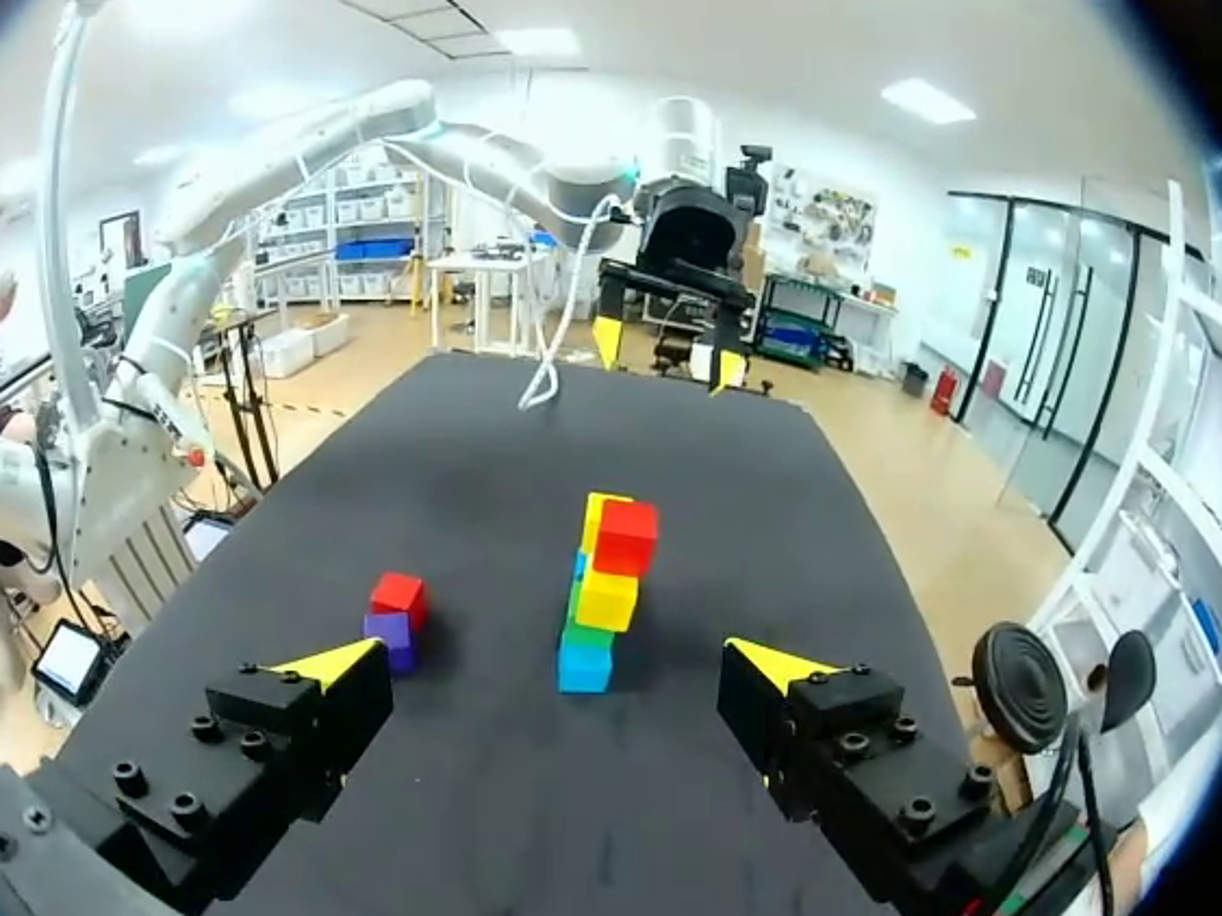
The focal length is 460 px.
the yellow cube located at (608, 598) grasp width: 31 mm
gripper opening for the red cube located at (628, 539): 32 mm
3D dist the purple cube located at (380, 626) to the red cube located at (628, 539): 169 mm
